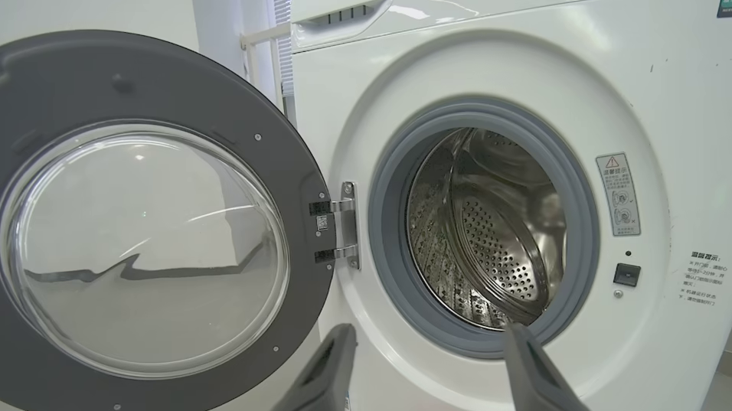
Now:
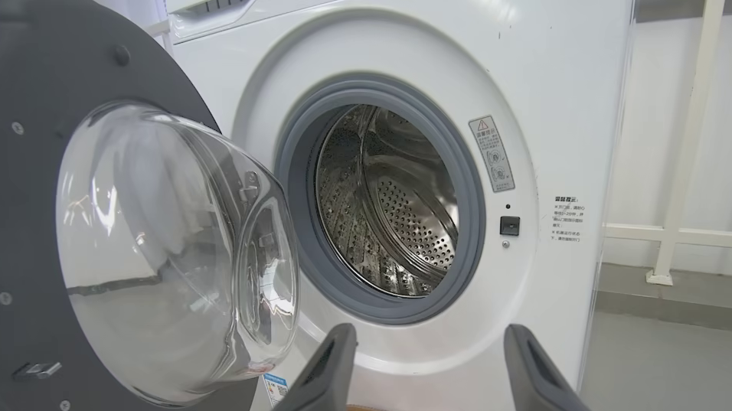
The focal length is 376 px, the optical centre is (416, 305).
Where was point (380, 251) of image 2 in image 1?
[456, 271]
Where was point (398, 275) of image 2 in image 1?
[472, 298]
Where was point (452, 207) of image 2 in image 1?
[540, 236]
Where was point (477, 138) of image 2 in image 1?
[603, 176]
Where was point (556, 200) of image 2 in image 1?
[692, 255]
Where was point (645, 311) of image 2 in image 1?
out of view
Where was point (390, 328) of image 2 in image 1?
[465, 360]
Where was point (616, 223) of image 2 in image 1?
hidden
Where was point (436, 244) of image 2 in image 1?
[516, 271]
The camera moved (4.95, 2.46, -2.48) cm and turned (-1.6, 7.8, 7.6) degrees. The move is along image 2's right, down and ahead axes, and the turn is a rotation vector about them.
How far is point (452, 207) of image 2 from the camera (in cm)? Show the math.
In image 1: (540, 236)
Lens distortion: small
Without the rotation = (540, 236) rotated by (1.6, -7.8, -7.6) degrees = (476, 215)
Parallax in x = 476 − 452 = 24 px
Pixels from centre = 476 − 416 = 60 px
Depth = (focal length × move right − pixels from centre × move ahead) / parallax = (376 × 4.95 − 60 × (-2.48)) / 24 = (1861.2 − (-148.8)) / 24 = 2010 / 24 = 83.8 cm
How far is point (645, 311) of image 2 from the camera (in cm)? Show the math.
In image 1: out of view, so can't triangulate
Estimated depth ≈ 115.2 cm
